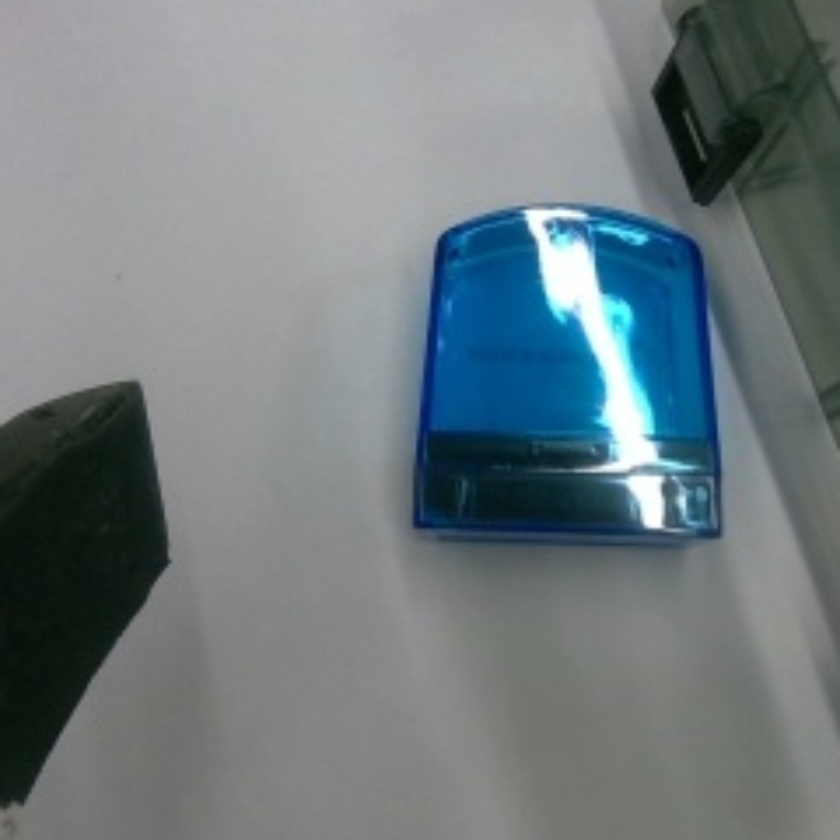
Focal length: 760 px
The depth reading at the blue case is 12.8 cm.
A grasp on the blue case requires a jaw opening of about 4.9 cm.
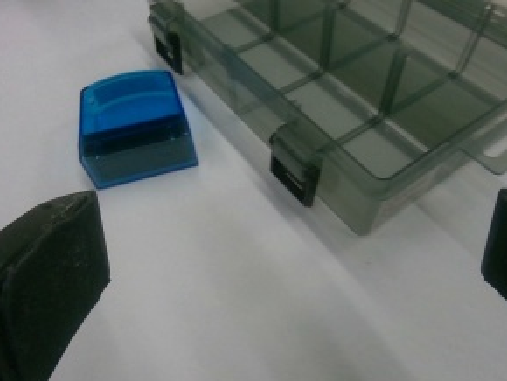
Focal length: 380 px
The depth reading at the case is 17.4 cm.
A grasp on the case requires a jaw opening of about 4.9 cm.
